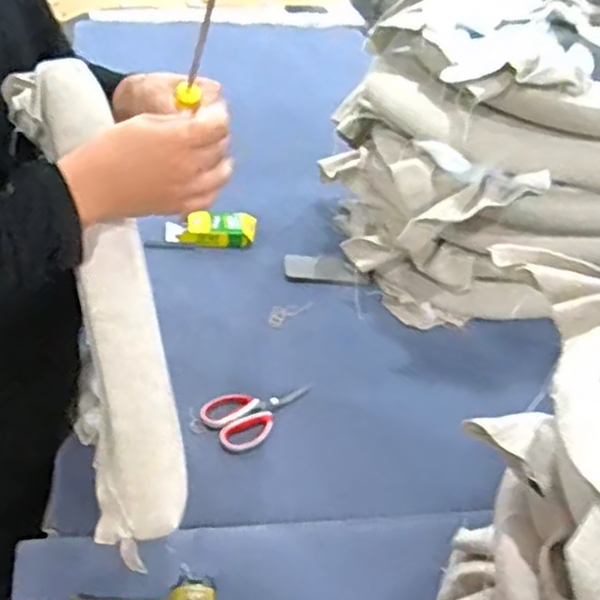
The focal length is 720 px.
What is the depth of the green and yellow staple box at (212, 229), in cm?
145.3
